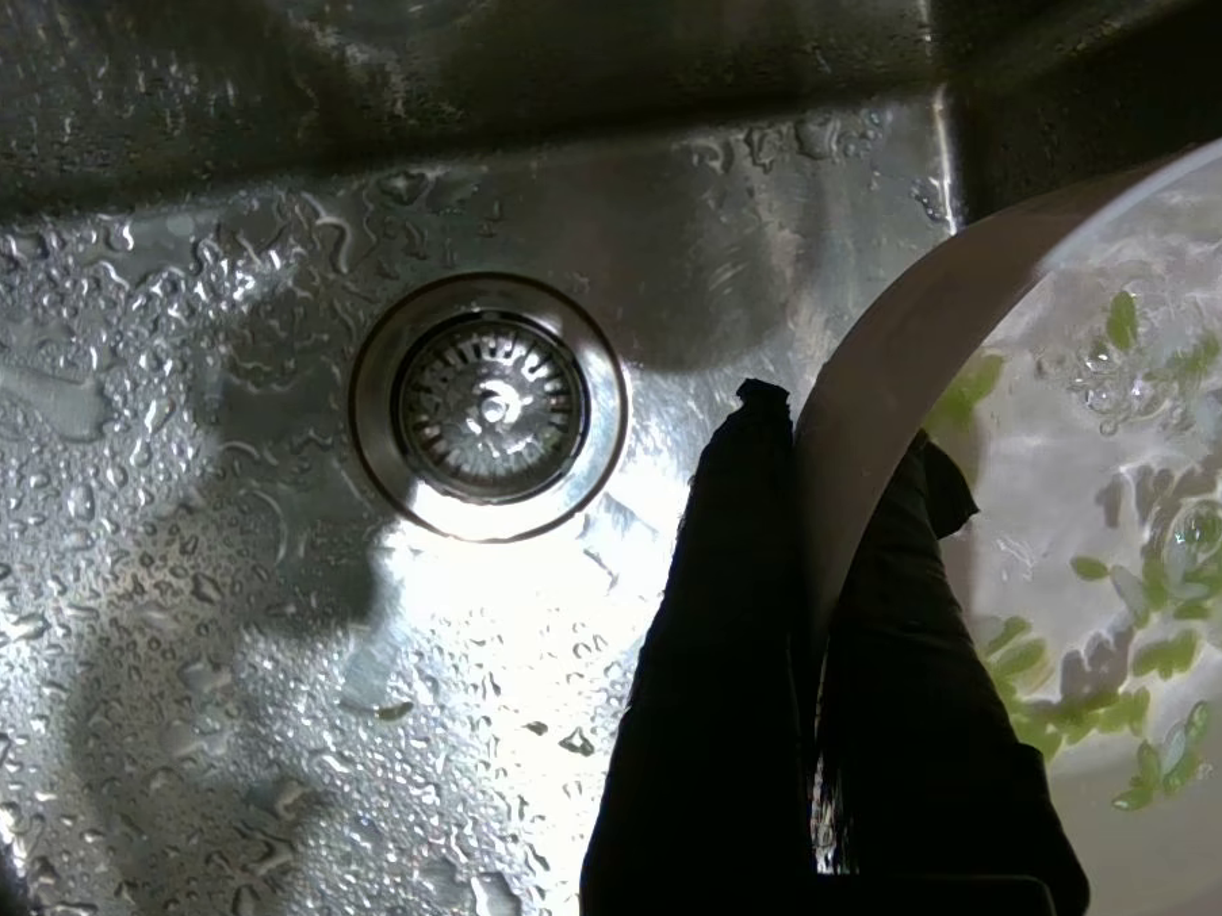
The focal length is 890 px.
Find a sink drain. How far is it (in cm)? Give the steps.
Location: (489, 390)
Endpoints: (352, 407), (624, 407)
Apparent size = 624 - 352 = 272 px
Real size: about 11.4 cm
Depth = focal length * real size / apparent size = 890 * 11.4 / 272 = 37.3 cm
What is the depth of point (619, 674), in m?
0.422
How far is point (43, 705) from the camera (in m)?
0.354
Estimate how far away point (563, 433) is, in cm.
39.1
